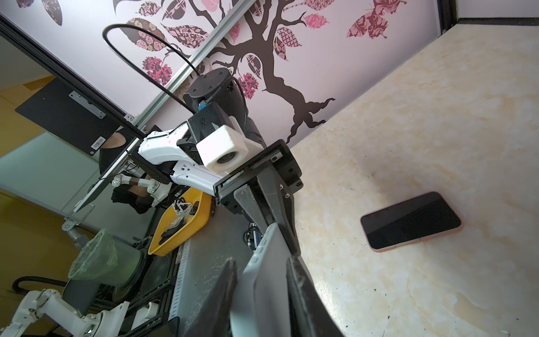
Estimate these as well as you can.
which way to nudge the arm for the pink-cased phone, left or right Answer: right
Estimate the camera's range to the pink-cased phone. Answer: 35.1 cm
